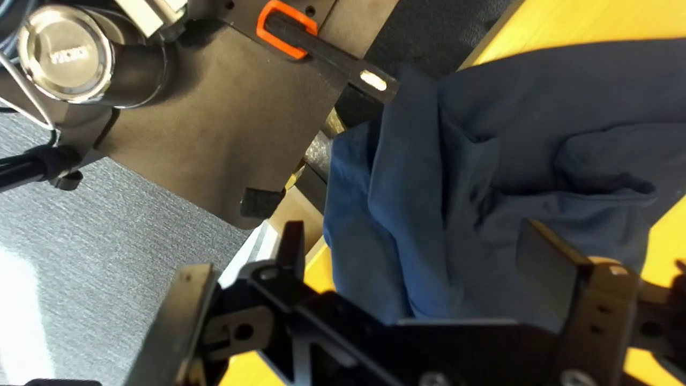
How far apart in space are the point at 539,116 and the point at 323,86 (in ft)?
0.55

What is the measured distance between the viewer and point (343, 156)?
0.37m

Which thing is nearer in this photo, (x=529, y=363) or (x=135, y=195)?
(x=529, y=363)

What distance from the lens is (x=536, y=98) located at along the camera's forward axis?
29.9 cm

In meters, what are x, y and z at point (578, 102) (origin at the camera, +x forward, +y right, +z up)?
(0.300, 0.180, 0.069)

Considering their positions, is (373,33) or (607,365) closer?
(607,365)

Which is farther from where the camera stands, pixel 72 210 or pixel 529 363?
pixel 72 210

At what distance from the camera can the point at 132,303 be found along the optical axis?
1.19 meters

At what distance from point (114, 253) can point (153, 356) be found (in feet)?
4.04

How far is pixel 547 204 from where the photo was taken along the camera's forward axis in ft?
1.01

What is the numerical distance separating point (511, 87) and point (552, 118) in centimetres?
4.2

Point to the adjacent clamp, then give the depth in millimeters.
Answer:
(332, 49), 269 millimeters

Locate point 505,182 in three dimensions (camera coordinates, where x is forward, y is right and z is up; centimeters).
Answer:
(31.8, 13.2, 0.9)

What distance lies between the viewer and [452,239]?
1.042 ft

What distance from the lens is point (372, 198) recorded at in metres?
0.30

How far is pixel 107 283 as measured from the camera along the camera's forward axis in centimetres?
116.5

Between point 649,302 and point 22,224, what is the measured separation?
1400 millimetres

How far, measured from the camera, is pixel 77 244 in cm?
112.3
